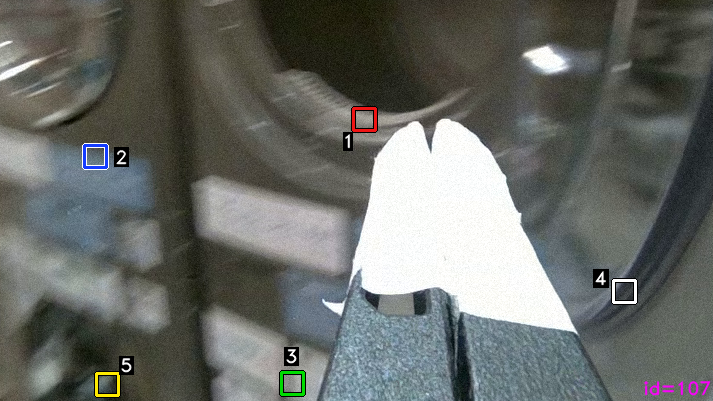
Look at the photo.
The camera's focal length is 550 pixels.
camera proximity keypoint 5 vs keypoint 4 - keypoint 4
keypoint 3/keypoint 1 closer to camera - keypoint 1
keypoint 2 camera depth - 1050 mm
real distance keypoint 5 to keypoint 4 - 1157 mm
